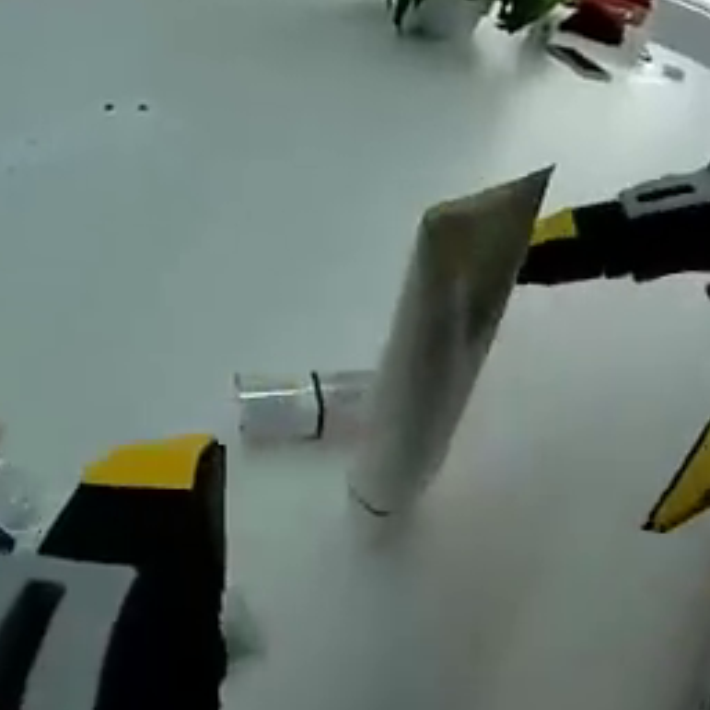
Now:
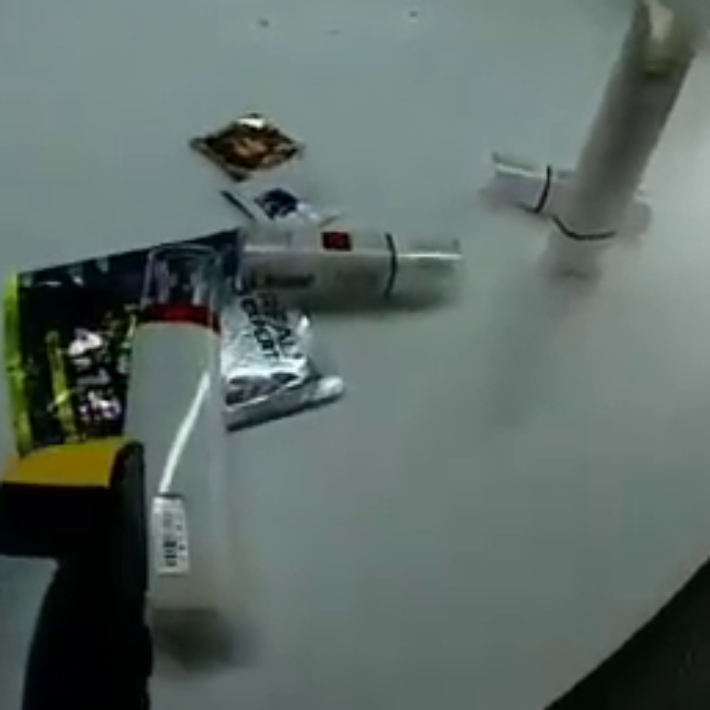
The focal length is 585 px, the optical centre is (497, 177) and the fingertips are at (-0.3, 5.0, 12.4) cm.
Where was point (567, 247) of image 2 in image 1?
[375, 519]
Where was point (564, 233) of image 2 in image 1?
[368, 508]
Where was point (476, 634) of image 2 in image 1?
out of view
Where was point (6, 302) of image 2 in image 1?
out of view
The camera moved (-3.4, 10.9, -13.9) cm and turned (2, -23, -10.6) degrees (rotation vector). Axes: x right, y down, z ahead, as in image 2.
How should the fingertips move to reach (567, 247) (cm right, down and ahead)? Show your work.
Match in image 1: (375, 519)
Lens distortion: too large to triangulate
Estimated depth ≈ 36.4 cm
Right of the camera = (x - centre x) · depth / focal length = (567 - 497) · 36.4 / 585 = 4.4 cm
Down from the camera = (y - centre y) · depth / focal length = (247 - 177) · 36.4 / 585 = 4.4 cm
From the fingertips = (right, down, depth) - fingertips = (4.4, 4.4, 36.4) - (-0.3, 5.0, 12.4) = (4.7, -0.6, 24.0) cm
Between the fingers? no
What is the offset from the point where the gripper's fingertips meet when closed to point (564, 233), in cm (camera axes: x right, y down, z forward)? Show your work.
Match in image 1: (368, 508)
Lens distortion: too large to triangulate
Estimated depth ≈ 35.9 cm
Right of the camera = (x - centre x) · depth / focal length = (564 - 497) · 35.9 / 585 = 4.1 cm
Down from the camera = (y - centre y) · depth / focal length = (233 - 177) · 35.9 / 585 = 3.4 cm
From the fingertips = (right, down, depth) - fingertips = (4.1, 3.4, 35.9) - (-0.3, 5.0, 12.4) = (4.4, -1.6, 23.5) cm
Between the fingers? no
